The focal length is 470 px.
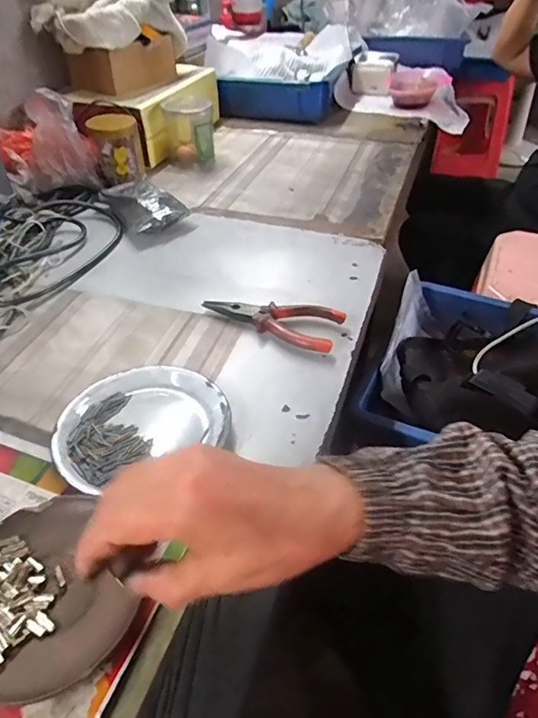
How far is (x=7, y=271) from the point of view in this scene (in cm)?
55.6

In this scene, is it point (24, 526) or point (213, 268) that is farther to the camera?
point (213, 268)

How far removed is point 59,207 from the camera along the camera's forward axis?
0.679m

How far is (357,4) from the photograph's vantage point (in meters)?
1.514

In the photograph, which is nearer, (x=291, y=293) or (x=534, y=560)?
(x=534, y=560)

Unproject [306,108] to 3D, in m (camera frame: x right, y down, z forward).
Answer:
(0.082, -0.542, 1.023)

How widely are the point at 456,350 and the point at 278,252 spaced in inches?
11.46

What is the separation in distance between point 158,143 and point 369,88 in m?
0.658

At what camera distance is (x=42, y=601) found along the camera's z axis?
0.921 feet

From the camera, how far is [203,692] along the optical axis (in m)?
0.247

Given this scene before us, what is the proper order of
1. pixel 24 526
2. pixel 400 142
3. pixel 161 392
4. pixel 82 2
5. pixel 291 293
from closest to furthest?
pixel 24 526, pixel 161 392, pixel 291 293, pixel 82 2, pixel 400 142

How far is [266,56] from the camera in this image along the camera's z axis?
1097 mm

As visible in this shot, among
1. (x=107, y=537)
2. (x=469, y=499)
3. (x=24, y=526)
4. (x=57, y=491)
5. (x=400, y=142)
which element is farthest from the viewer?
(x=400, y=142)

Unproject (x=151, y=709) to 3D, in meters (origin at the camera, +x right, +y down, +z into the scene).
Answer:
(-0.060, 0.179, 0.242)

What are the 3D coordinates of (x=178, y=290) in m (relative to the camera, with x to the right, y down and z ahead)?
(-0.106, -0.080, 0.555)

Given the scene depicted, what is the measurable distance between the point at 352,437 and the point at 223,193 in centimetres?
44.4

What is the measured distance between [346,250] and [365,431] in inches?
9.57

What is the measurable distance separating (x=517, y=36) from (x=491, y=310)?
108.8 centimetres

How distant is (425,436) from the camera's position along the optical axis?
49.7 centimetres

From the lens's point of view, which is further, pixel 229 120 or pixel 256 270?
pixel 229 120

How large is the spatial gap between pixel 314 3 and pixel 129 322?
5.693 ft

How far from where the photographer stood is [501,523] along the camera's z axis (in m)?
0.258

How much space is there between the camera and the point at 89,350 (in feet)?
1.534
